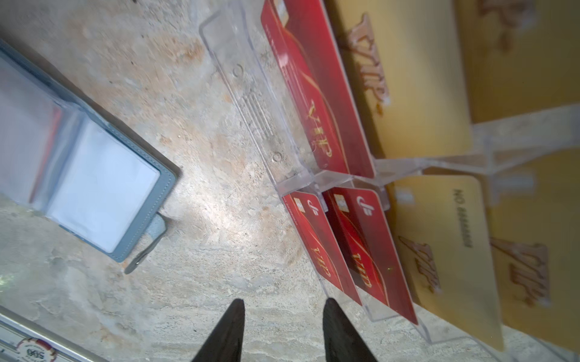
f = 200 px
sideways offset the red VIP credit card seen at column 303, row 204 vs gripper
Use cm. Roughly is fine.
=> right 2 cm
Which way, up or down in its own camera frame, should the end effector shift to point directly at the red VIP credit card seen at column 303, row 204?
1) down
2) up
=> 2) up
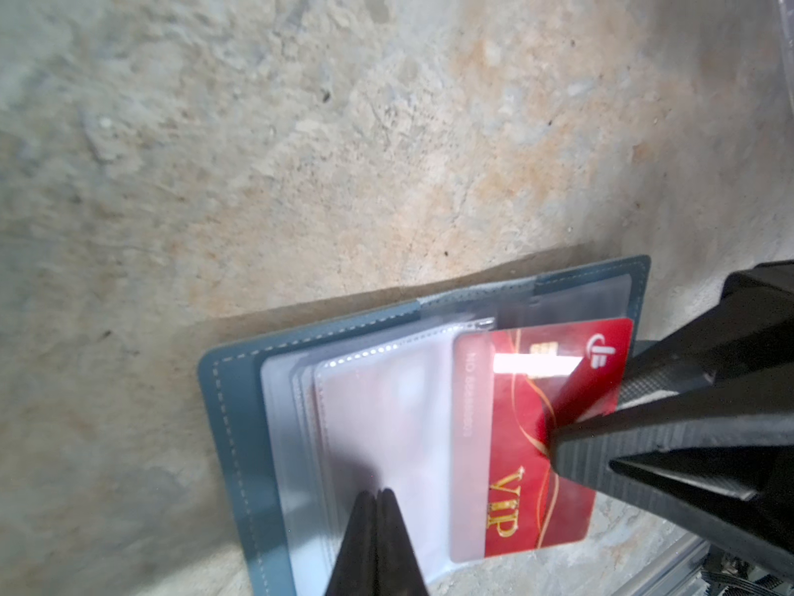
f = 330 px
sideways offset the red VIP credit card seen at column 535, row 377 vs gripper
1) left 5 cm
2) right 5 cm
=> 2) right 5 cm
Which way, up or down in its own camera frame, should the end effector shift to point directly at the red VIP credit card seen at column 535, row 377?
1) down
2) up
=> 2) up
